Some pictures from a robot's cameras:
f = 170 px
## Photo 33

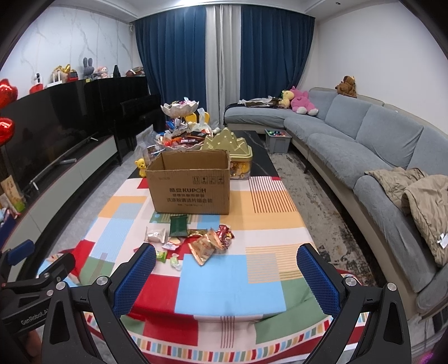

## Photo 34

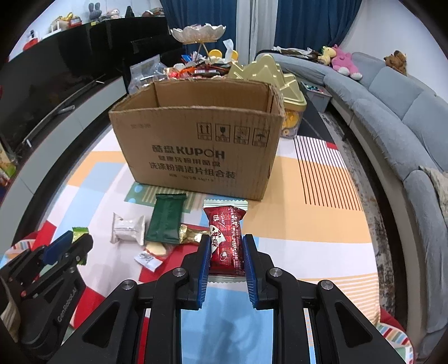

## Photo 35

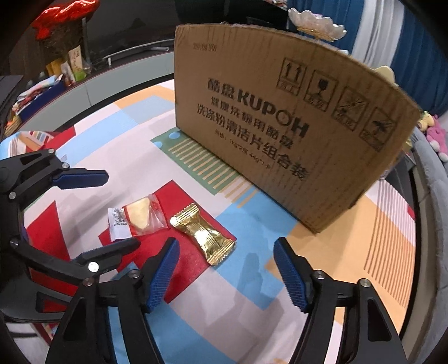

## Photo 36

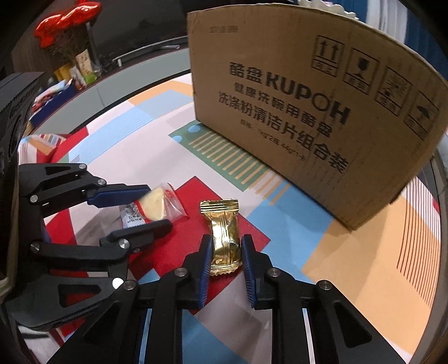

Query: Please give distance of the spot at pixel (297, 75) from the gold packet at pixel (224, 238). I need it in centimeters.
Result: Just about 12.5 cm.
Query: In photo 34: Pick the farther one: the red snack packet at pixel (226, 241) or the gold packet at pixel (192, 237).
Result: The gold packet, by depth.
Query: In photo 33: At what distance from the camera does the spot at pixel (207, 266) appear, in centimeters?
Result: I'd say 37.8 cm.
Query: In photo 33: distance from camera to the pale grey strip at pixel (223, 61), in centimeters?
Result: I'd estimate 215.5 cm.
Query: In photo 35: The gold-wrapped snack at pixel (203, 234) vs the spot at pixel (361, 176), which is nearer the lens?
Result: Closer: the spot at pixel (361, 176)
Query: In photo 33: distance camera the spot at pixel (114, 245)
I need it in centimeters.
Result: Its depth is about 40.9 cm.
